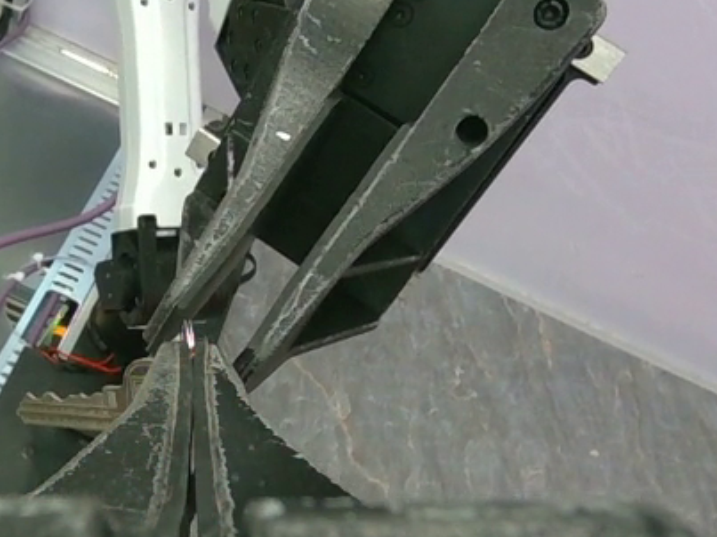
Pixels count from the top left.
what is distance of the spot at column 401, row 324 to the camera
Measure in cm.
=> 76.5cm
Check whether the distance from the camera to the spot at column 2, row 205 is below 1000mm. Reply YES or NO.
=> YES
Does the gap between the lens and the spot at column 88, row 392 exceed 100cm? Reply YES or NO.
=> NO
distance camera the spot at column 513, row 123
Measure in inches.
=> 8.0in
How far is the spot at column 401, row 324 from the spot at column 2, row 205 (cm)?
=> 39.0cm
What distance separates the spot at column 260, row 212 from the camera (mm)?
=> 166mm
